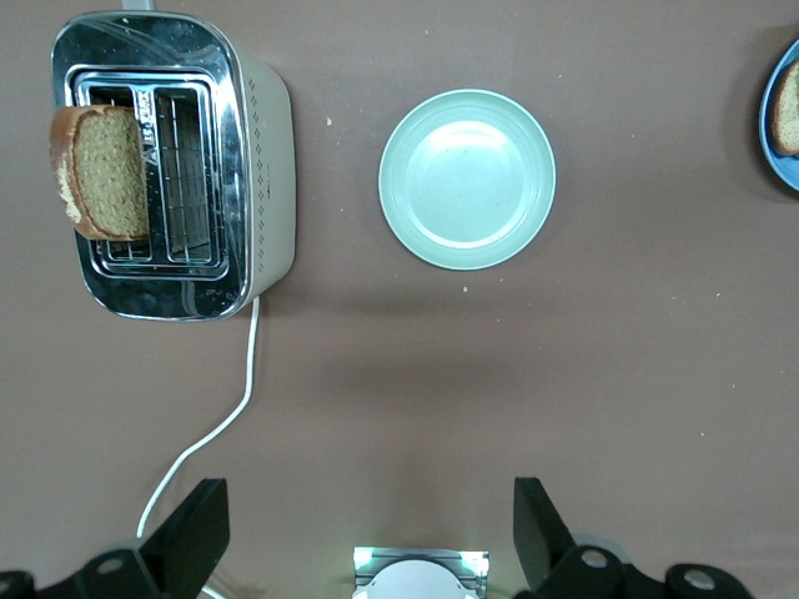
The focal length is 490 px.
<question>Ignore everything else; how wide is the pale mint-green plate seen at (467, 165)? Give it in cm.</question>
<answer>The pale mint-green plate seen at (467, 165) is roughly 19.9 centimeters across.</answer>
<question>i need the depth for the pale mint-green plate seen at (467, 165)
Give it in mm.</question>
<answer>The estimated depth of the pale mint-green plate seen at (467, 165) from the camera is 557 millimeters.</answer>
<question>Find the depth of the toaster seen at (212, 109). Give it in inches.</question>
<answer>In this image, the depth of the toaster seen at (212, 109) is roughly 15.0 inches.</answer>
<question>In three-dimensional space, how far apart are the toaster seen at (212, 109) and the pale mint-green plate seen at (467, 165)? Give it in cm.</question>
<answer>Going straight from the toaster seen at (212, 109) to the pale mint-green plate seen at (467, 165) covers 28.5 centimeters.</answer>
